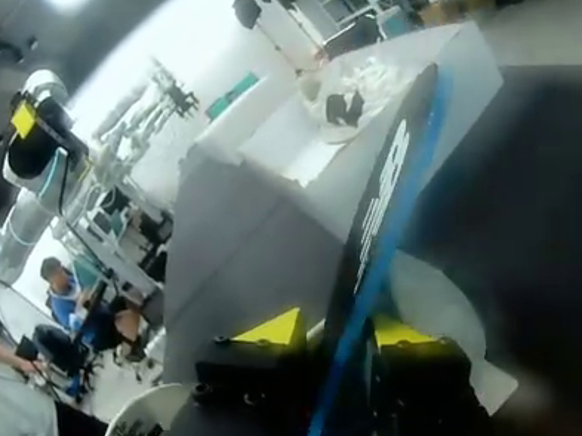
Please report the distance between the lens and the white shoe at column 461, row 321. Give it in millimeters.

About 119 mm from the camera.

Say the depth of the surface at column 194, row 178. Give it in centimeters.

Around 148.3 cm.

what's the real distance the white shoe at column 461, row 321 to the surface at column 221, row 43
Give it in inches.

About 181.3 in, straight-line.

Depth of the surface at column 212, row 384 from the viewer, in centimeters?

Close to 7.7 cm.

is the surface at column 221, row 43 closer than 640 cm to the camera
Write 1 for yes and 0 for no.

1

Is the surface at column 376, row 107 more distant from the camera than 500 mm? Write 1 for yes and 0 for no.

0

